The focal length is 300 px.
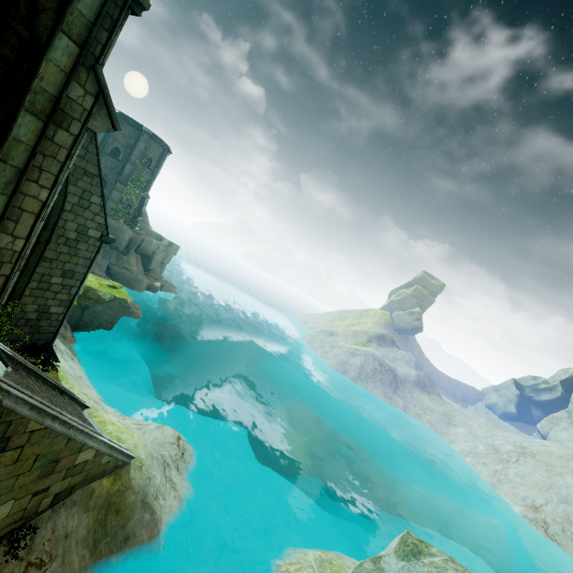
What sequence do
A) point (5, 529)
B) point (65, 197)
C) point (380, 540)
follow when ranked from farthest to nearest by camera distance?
point (380, 540), point (65, 197), point (5, 529)

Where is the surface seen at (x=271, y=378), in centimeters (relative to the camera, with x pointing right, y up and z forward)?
(-195, -1196, 3847)

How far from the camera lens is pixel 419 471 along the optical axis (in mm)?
29480

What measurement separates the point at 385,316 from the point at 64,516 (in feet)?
223

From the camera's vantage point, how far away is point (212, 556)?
9.73 meters

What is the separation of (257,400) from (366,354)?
19073mm

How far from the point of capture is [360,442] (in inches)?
1312

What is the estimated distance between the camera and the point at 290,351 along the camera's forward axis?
162 ft

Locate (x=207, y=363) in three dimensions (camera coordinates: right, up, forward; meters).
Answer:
(-10.88, -10.73, 41.11)

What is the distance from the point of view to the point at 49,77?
524 centimetres

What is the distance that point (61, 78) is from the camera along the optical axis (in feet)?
17.6

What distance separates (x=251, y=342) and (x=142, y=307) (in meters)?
22.6

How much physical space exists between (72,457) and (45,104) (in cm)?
749

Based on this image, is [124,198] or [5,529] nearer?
[5,529]

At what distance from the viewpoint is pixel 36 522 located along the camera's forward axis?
683 centimetres

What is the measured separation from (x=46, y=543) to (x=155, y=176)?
108ft

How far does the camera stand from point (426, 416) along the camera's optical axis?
1622 inches

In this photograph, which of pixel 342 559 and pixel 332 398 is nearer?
pixel 342 559

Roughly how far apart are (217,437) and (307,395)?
24573 mm

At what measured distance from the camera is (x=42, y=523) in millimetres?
6902

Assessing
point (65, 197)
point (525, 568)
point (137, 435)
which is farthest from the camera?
point (525, 568)

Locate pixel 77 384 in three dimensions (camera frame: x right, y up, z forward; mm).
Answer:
(-8354, -3950, 11770)
